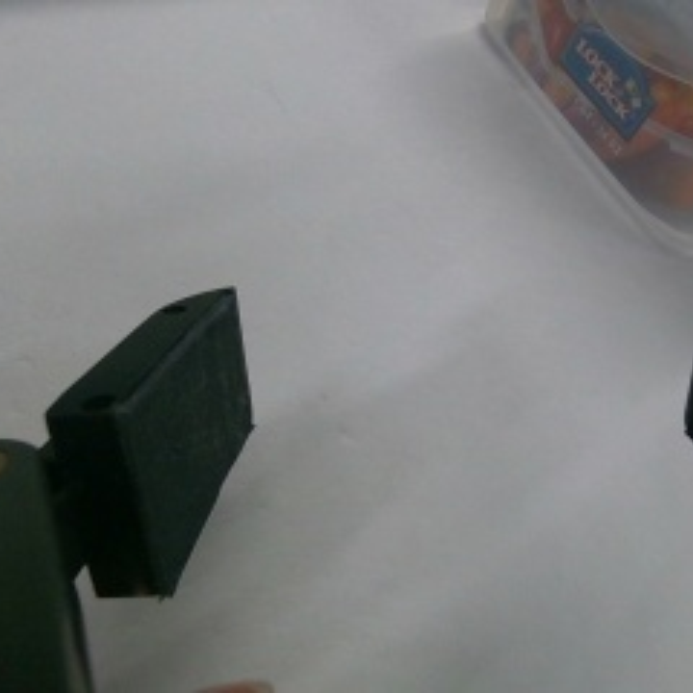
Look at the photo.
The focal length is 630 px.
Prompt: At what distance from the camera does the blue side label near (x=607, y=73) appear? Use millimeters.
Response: It's 179 millimeters away.

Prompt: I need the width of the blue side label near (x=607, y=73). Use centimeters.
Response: Around 1.6 centimeters, I'd say.

